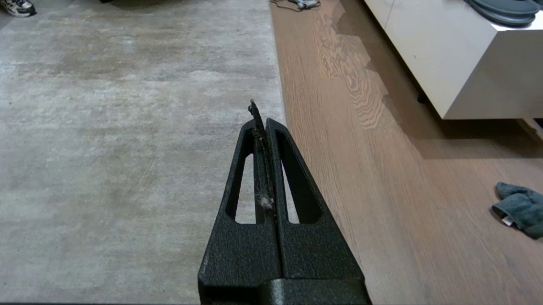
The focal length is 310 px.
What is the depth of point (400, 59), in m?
1.396
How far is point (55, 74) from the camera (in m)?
1.345
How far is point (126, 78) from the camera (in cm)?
131.7
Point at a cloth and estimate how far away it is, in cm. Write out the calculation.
Position in the image: (520, 207)
Endpoints: (515, 228), (524, 187)
Size in the image = sqrt((524 - 515)**2 + (228 - 187)**2) = 42 px
Physical size ~ 11.7 cm
Depth = focal length * physical size / size in the image = 310 * 11.7 / 42 = 86.4 cm
